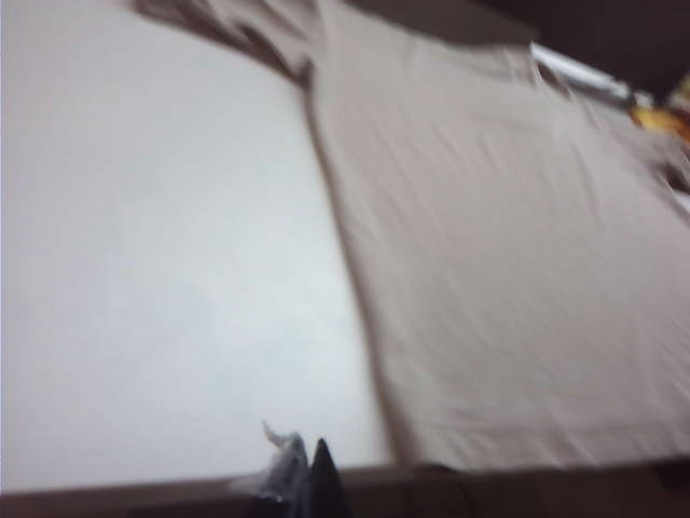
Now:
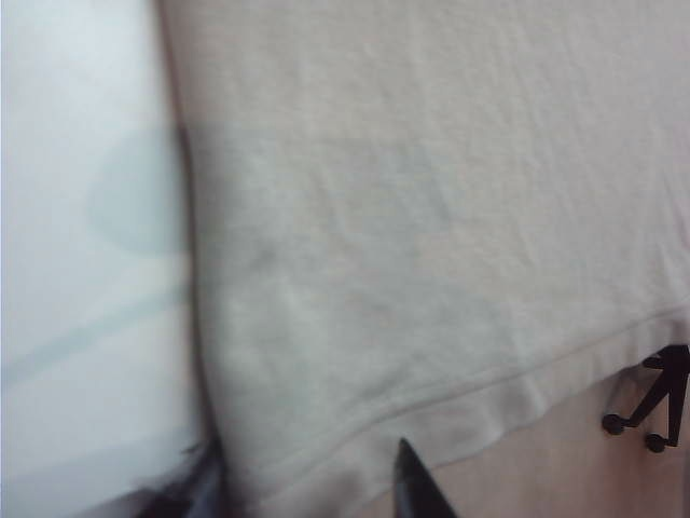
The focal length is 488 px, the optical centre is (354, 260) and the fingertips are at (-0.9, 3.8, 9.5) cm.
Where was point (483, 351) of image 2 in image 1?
[531, 414]
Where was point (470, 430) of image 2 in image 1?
[532, 452]
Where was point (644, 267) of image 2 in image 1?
[659, 391]
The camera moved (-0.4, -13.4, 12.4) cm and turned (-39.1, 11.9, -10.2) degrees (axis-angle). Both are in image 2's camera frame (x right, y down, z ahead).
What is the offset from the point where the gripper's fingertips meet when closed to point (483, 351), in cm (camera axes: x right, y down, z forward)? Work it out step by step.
Same point in image 1: (531, 414)
Lens distortion: small
Corrected for the turn = (531, 414) rotated by (39.1, -11.9, 10.2) degrees = (423, 88)
Parallax in y = 88 − 351 = -263 px
Pixels from centre = 88 − 260 = -172 px
Depth = (focal length × move down − pixels from centre × move ahead) ÷ parallax = (488 × (-13.4) − (-172) × 12.4) ÷ (-263) = (-6539.2 − (-2132.8)) ÷ (-263) = -4406.4 ÷ (-263) = 16.8 cm
Right of the camera = (x − centre x) × depth ÷ focal length = (483 − 354) × 16.8 ÷ 488 = 4.4 cm
Down from the camera = (y − centre y) × depth ÷ focal length = (351 − 260) × 16.8 ÷ 488 = 3.1 cm
Offset = (right, down, depth) − fingertips = (4.4, 3.1, 16.8) − (-0.9, 3.8, 9.5) = (5.3, -0.7, 7.3) cm
Between the fingers? no
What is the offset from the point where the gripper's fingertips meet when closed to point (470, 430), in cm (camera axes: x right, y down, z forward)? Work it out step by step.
Same point in image 1: (532, 452)
Lens distortion: small
Corrected for the turn = (532, 452) rotated by (39.1, -11.9, 10.2) degrees = (412, 122)
Parallax in y = 122 − 430 = -308 px
Pixels from centre = 122 − 260 = -138 px
Depth = (focal length × move down − pixels from centre × move ahead) ÷ parallax = (488 × (-13.4) − (-138) × 12.4) ÷ (-308) = (-6539.2 − (-1711.2)) ÷ (-308) = -4828 ÷ (-308) = 15.7 cm
Right of the camera = (x − centre x) × depth ÷ focal length = (470 − 354) × 15.7 ÷ 488 = 3.7 cm
Down from the camera = (y − centre y) × depth ÷ focal length = (430 − 260) × 15.7 ÷ 488 = 5.5 cm
Offset = (right, down, depth) − fingertips = (3.7, 5.5, 15.7) − (-0.9, 3.8, 9.5) = (4.6, 1.7, 6.2) cm
Between the fingers? no
